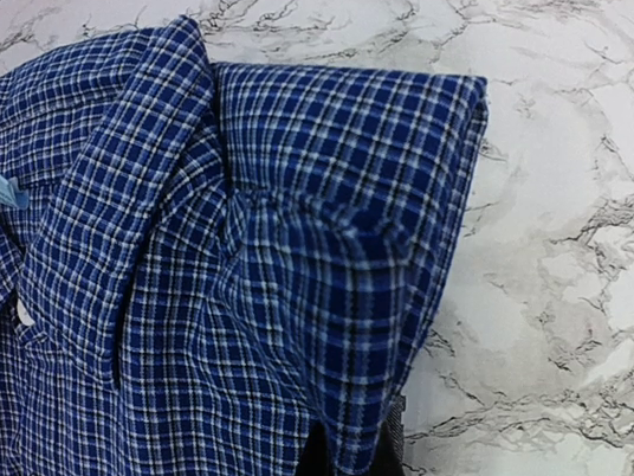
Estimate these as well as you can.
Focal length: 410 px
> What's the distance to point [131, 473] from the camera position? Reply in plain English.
The depth of point [131, 473] is 12.1 centimeters.
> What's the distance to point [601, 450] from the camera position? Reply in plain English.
The depth of point [601, 450] is 17.4 centimeters.
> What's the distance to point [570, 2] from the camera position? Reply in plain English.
The depth of point [570, 2] is 22.3 centimeters.
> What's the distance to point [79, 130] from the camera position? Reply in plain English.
The depth of point [79, 130] is 12.4 centimeters.
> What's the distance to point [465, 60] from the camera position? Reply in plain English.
The depth of point [465, 60] is 22.1 centimeters.
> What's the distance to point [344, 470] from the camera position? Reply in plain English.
The depth of point [344, 470] is 6.6 centimeters.
